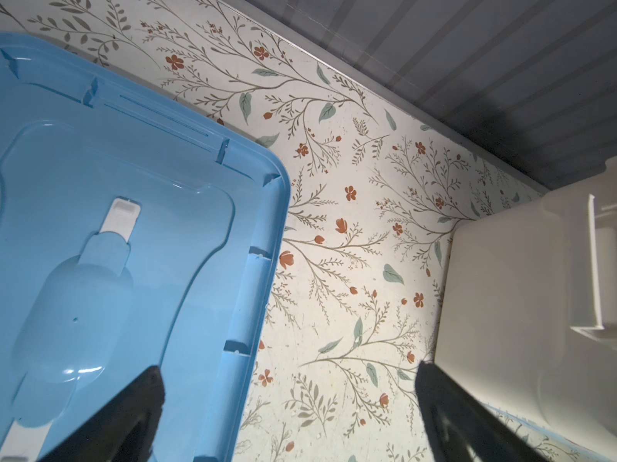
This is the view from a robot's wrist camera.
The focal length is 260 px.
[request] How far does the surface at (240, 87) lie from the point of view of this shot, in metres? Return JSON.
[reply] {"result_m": 0.261}
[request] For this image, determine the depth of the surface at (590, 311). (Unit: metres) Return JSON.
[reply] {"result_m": 0.192}
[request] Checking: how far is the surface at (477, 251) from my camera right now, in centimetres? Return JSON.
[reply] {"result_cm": 31.5}
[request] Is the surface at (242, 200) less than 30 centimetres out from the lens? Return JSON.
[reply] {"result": true}
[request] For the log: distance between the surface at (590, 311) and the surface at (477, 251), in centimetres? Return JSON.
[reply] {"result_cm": 12.6}
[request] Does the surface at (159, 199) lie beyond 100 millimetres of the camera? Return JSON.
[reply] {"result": true}
